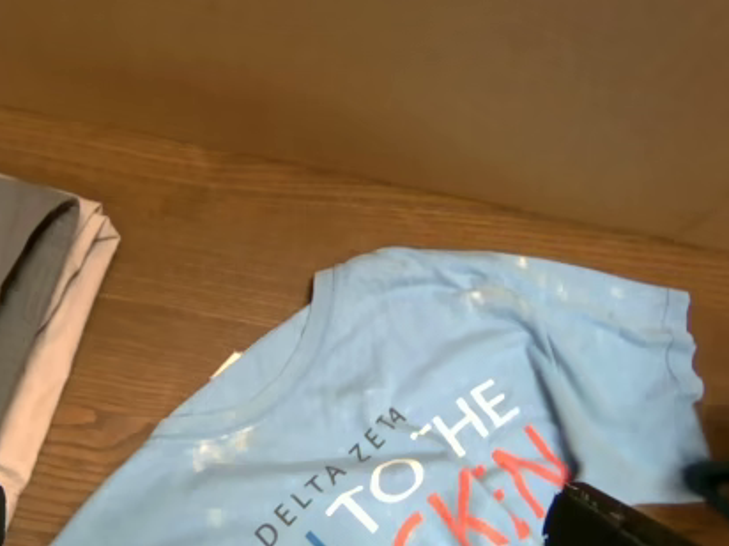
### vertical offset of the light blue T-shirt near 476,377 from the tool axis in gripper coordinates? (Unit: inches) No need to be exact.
Down 7 inches.

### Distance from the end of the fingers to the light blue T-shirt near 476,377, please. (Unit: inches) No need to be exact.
Roughly 15 inches.

